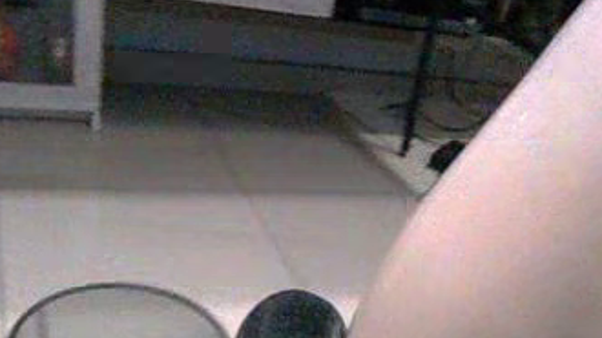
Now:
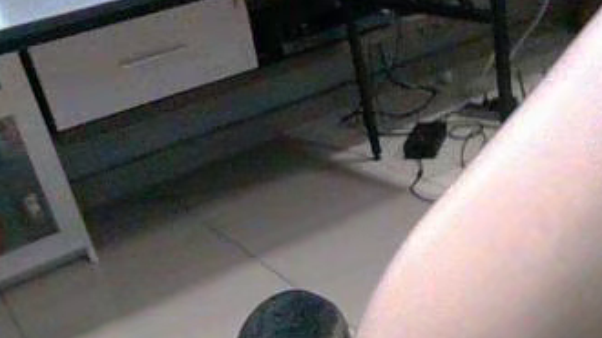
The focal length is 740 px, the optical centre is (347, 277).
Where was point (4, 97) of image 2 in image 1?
out of view
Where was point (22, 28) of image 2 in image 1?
out of view
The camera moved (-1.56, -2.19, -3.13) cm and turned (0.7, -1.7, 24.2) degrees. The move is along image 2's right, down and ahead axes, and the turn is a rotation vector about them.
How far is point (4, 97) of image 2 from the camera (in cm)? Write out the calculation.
Match in image 1: out of view, so can't triangulate
Depth ≈ 145.1 cm
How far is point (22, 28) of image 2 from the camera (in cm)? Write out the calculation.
Match in image 1: out of view, so can't triangulate
Depth ≈ 92.1 cm
